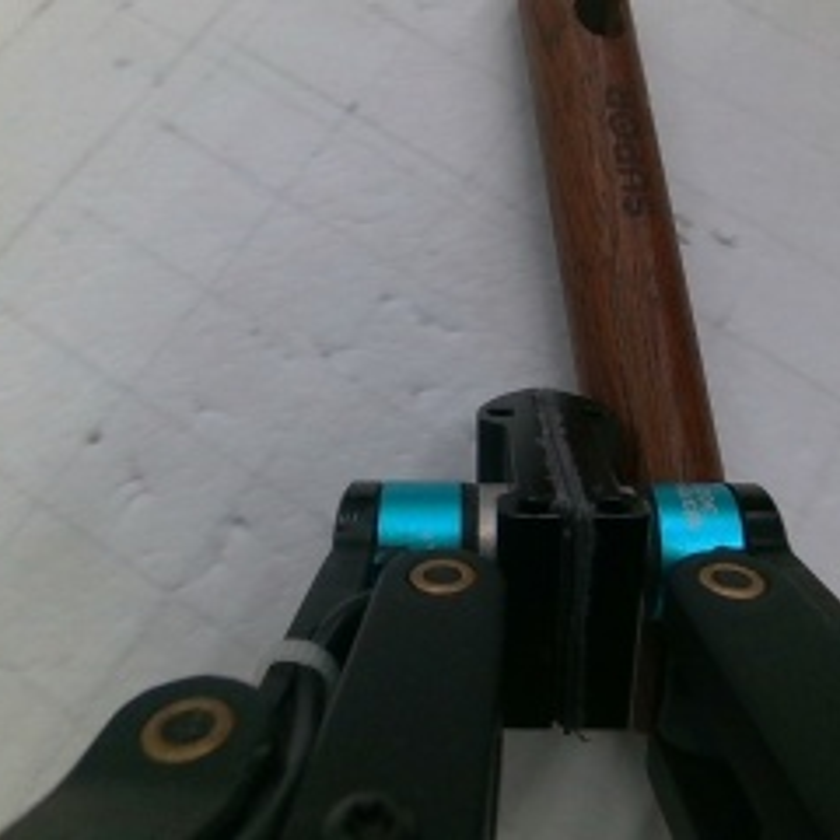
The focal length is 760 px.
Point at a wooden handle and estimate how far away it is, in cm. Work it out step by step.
Pixel: (631, 330)
Opposite edges: (557, 252), (674, 229)
Span in pixels = sqrt((674 - 557)^2 + (252 - 229)^2) = 119 px
Physical span ≈ 1.5 cm
Depth = focal length * physical span / span in pixels = 760 * 1.5 / 119 = 9.6 cm
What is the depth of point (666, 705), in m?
0.070
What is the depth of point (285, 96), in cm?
12.8
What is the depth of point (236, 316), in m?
0.117
